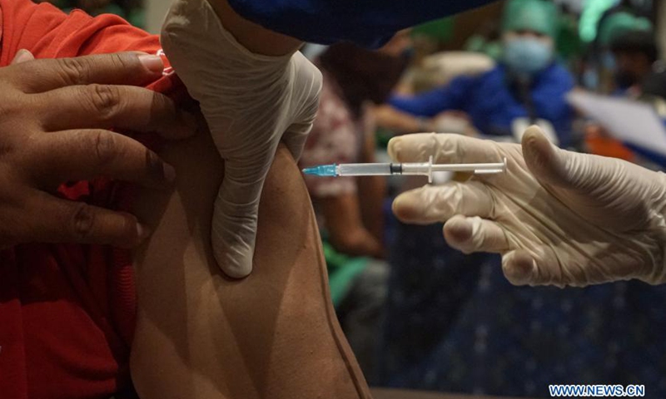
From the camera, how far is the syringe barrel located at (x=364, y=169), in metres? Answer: 0.663
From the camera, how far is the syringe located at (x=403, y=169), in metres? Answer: 0.671
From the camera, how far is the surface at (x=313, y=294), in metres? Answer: 0.649
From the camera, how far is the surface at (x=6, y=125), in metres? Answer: 0.601
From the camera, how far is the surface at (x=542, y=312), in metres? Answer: 0.973
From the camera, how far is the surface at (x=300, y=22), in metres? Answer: 0.578
